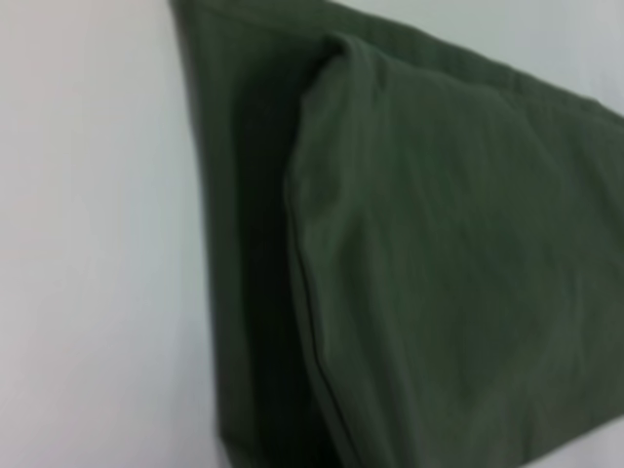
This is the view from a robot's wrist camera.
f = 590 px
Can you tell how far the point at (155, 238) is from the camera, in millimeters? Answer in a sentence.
The camera's distance to the point at (155, 238) comes out to 192 millimeters.

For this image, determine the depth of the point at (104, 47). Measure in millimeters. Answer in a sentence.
In camera coordinates, the point at (104, 47) has a depth of 185 millimeters.

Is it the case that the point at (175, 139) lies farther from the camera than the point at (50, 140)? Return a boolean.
True

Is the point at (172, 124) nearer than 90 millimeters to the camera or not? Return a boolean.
False

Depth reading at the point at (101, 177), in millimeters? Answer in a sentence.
The depth of the point at (101, 177) is 181 millimeters.

